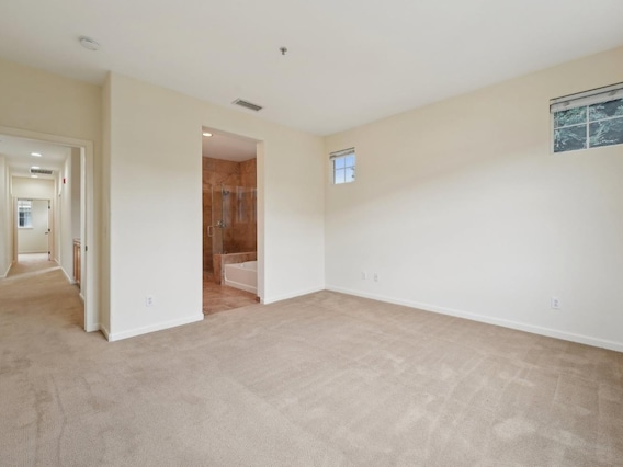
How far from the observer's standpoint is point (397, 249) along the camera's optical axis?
4210 mm

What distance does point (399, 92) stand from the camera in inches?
137

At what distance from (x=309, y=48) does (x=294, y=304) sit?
3.21 metres

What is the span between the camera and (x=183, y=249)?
3.48 metres

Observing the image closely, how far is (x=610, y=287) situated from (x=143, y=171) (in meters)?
4.75

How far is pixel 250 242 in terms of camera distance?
271 inches

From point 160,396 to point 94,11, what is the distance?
2820 millimetres

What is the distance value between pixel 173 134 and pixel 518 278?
4.20 metres

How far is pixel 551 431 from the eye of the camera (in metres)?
1.60

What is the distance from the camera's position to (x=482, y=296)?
341 centimetres

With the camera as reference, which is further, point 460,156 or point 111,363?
point 460,156

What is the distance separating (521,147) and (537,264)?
1267mm

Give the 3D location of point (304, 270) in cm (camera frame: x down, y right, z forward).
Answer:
(63, -12, 494)

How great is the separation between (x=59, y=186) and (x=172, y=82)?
25.4 ft

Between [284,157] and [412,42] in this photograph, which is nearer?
[412,42]

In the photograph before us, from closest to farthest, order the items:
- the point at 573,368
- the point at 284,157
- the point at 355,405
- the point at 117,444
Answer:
the point at 117,444, the point at 355,405, the point at 573,368, the point at 284,157

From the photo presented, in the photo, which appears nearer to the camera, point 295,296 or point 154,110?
point 154,110

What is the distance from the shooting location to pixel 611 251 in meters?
2.60

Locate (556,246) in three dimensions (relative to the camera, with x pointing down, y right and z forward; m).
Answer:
(0.13, 2.48, 2.88)

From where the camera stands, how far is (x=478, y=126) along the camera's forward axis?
338 cm

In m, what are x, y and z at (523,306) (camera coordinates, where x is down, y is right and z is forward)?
(0.79, 2.31, 3.10)

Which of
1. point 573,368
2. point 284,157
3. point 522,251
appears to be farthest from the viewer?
point 284,157

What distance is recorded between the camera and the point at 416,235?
399 cm
